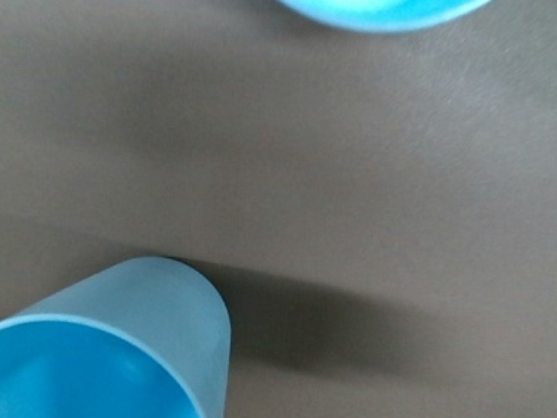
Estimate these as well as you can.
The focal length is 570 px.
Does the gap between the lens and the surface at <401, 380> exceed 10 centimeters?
yep

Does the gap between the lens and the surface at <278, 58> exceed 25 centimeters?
nope

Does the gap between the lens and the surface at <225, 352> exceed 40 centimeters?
nope

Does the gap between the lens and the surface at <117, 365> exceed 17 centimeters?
yep

